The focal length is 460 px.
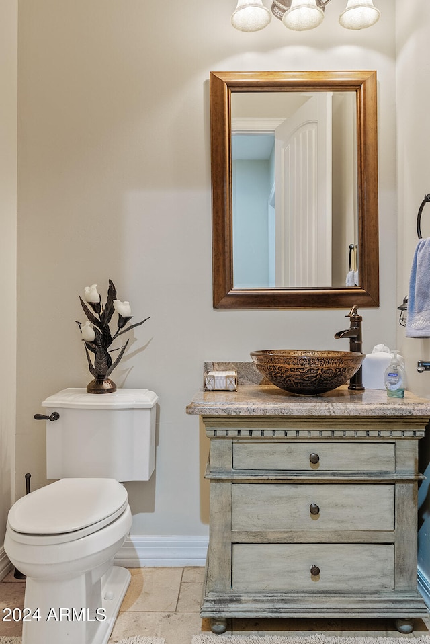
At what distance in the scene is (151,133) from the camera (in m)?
2.09

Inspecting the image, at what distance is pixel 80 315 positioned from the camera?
6.91 feet

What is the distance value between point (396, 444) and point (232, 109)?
1552 mm

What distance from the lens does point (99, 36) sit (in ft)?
6.85

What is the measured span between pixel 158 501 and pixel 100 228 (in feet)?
4.17

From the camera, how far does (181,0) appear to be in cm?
208

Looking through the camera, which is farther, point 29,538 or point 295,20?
point 295,20

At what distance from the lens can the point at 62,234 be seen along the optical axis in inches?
82.9

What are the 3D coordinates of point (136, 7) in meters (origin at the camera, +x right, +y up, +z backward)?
(-0.36, 1.43, -2.09)

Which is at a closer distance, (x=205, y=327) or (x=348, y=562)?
(x=348, y=562)

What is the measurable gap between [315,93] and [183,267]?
98 cm

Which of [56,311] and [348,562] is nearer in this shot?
[348,562]

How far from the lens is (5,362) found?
2010 millimetres

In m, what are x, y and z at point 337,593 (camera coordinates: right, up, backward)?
(0.41, -0.92, -1.55)

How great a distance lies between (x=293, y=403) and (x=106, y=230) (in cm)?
116

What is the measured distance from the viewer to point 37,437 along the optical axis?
6.92 feet

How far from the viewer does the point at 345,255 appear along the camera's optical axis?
208 cm

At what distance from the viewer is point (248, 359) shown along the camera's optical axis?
2092 millimetres

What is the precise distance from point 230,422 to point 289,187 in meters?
1.12

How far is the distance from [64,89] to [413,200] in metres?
1.61

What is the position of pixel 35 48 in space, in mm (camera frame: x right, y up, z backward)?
(-817, 1242, -2094)
